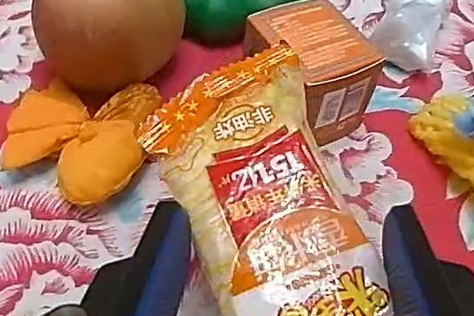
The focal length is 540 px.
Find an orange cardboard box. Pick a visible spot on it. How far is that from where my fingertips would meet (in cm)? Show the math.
Where the fingertips would meet: at (292, 219), depth ≈ 13.1 cm
Orange cardboard box: at (340, 66), depth ≈ 22.4 cm
Forward = object depth - fingertip depth = 22.4 - 13.1 = 9.3 cm
Right of the fingertips ≈ 2.0 cm
Down from the fingertips ≈ -4.0 cm
Total distance = sqrt(forward^2 + right^2 + down^2) = sqrt(9.3^2 + 2.0^2 + (-4.0)^2) = 10.3 cm
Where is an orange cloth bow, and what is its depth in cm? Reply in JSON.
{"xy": [96, 149], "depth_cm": 19.4}
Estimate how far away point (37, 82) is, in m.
0.241
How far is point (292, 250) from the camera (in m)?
0.113
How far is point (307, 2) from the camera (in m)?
0.251
